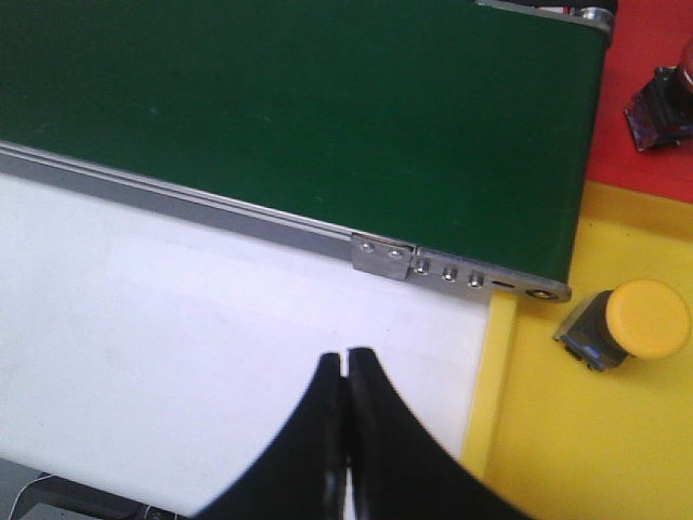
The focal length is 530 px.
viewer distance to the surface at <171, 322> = 334 millimetres
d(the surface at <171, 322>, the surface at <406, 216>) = 163 millimetres
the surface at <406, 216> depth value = 279 millimetres
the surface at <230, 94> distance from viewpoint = 302 millimetres
